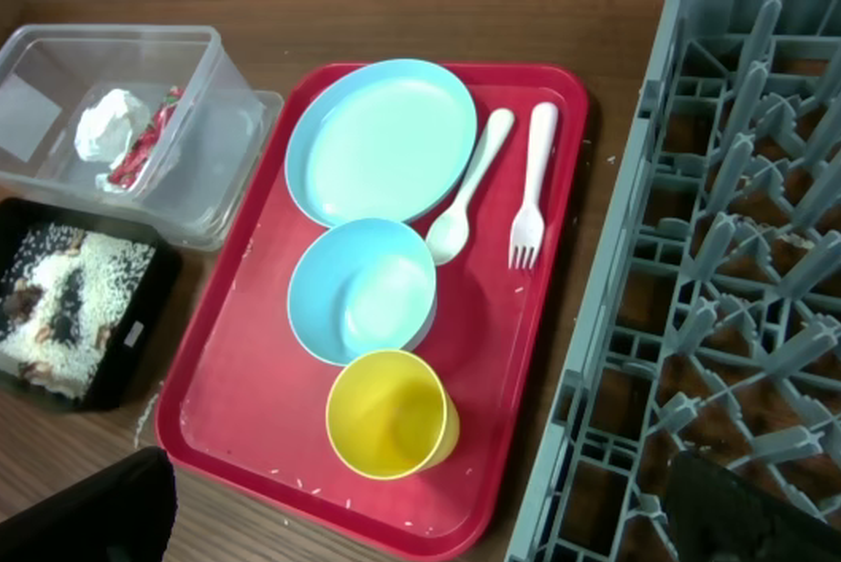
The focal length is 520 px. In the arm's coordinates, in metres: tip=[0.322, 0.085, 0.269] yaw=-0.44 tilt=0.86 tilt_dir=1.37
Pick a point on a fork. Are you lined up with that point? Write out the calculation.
Fork: pixel (533, 175)
Where the gripper would land if it went straight down: (531, 493)
Error right in the picture ≈ 0.020 m
Error up in the picture ≈ 0.238 m
Picture right, in the arm's axes = (cos(yaw), sin(yaw)) = (cos(-0.44), sin(-0.44)) = (0.905, -0.426)
Picture up, in the arm's axes = (-sin(yaw), cos(yaw)) = (0.426, 0.905)
Move = error right · picture right + error up · picture up = 0.020 · (0.905, -0.426) + 0.238 · (0.426, 0.905) = (0.119, 0.207) m
New position = tip + move = (0.322, 0.085) + (0.119, 0.207) = (0.441, 0.292) m
Distance to move = √(0.119² + 0.207²) = 0.239 m
Lined up (within 0.02 m)? 0.239 ≥ 0.02, so no
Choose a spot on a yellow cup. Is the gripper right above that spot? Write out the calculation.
Yellow cup: pixel (385, 416)
Where the gripper would land if it went straight down: (531, 493)
Error right in the picture ≈ -0.094 m
Error up in the picture ≈ 0.050 m
Picture right, in the arm's axes = (cos(yaw), sin(yaw)) = (cos(-0.44), sin(-0.44)) = (0.905, -0.426)
Picture up, in the arm's axes = (-sin(yaw), cos(yaw)) = (0.426, 0.905)
Move = error right · picture right + error up · picture up = -0.094 · (0.905, -0.426) + 0.050 · (0.426, 0.905) = (-0.064, 0.085) m
New position = tip + move = (0.322, 0.085) + (-0.064, 0.085) = (0.258, 0.170) m
Distance to move = √((-0.064)² + 0.085²) = 0.106 m
Lined up (within 0.02 m)? 0.106 ≥ 0.02, so no
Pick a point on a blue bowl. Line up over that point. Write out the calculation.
Blue bowl: pixel (361, 290)
Where the gripper would land if it went straight down: (531, 493)
Error right in the picture ≈ -0.127 m
Error up in the picture ≈ 0.158 m
Picture right, in the arm's axes = (cos(yaw), sin(yaw)) = (cos(-0.44), sin(-0.44)) = (0.905, -0.426)
Picture up, in the arm's axes = (-sin(yaw), cos(yaw)) = (0.426, 0.905)
Move = error right · picture right + error up · picture up = -0.127 · (0.905, -0.426) + 0.158 · (0.426, 0.905) = (-0.048, 0.197) m
New position = tip + move = (0.322, 0.085) + (-0.048, 0.197) = (0.274, 0.282) m
Distance to move = √((-0.048)² + 0.197²) = 0.203 m
Lined up before the move (within 0.02 m)? 0.203 ≥ 0.02, so no
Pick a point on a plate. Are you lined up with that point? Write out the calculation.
Plate: pixel (379, 142)
Where the gripper would land if it went straight down: (531, 493)
Error right in the picture ≈ -0.118 m
Error up in the picture ≈ 0.308 m
Picture right, in the arm's axes = (cos(yaw), sin(yaw)) = (cos(-0.44), sin(-0.44)) = (0.905, -0.426)
Picture up, in the arm's axes = (-sin(yaw), cos(yaw)) = (0.426, 0.905)
Move = error right · picture right + error up · picture up = -0.118 · (0.905, -0.426) + 0.308 · (0.426, 0.905) = (0.024, 0.329) m
New position = tip + move = (0.322, 0.085) + (0.024, 0.329) = (0.346, 0.414) m
Distance to move = √(0.024² + 0.329²) = 0.330 m
Lined up (within 0.02 m)? 0.330 ≥ 0.02, so no
